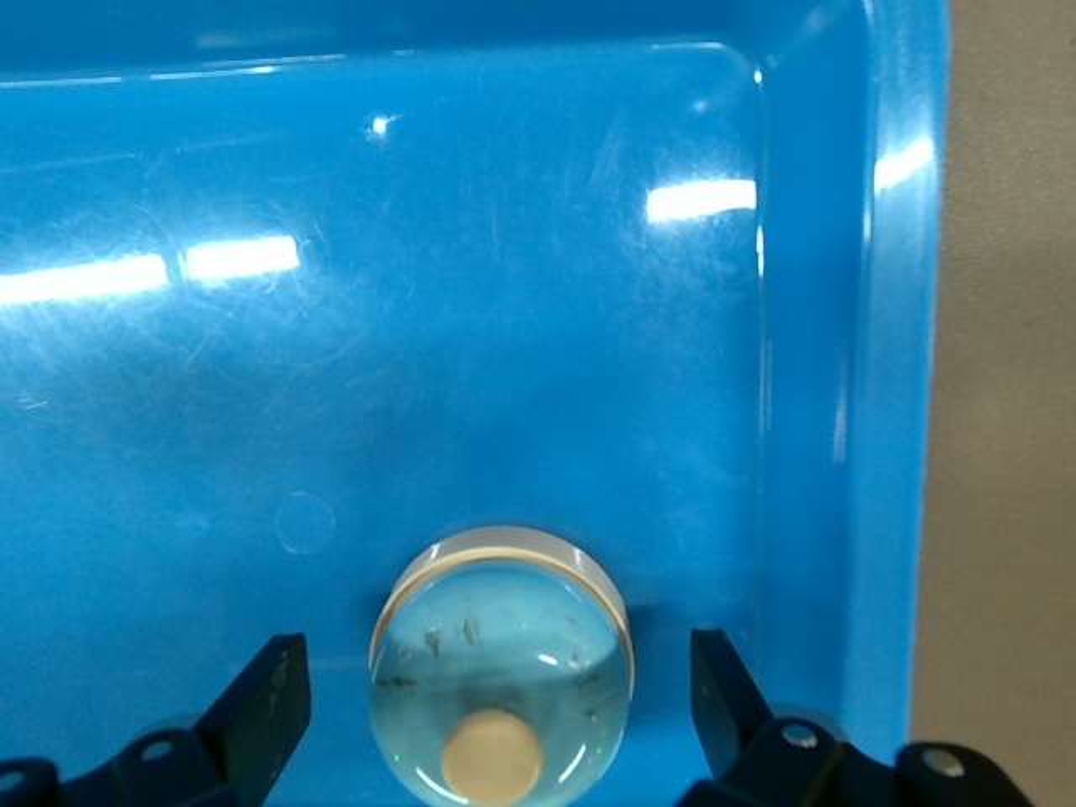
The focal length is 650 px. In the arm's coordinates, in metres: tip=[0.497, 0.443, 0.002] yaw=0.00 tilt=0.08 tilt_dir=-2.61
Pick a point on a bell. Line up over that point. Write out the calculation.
Bell: at (503, 664)
Going straight down, the gripper lands at: (499, 642)
Offset right in the image ≈ 0.005 m
Offset up in the image ≈ 0.012 m (measured parallel to the ground, though from here the point appears below the landing spot)
Image right, in the arm's axes = (cos(yaw), sin(yaw)) = (cos(0.00), sin(0.00)) = (1.000, 0.000)
Image up, in the arm's axes = (-sin(yaw), cos(yaw)) = (0.000, 1.000)
Move = offset right × image right + offset up × image up = 0.005 × (1.000, 0.000) + 0.012 × (0.000, 1.000) = (0.005, 0.012) m
New position = tip + move = (0.497, 0.443) + (0.005, 0.012) = (0.502, 0.455) m
Length of the move = √(0.005² + 0.012²) = 0.013 m
Lined up before moving (within 0.02 m)? 0.013 < 0.02, so yes
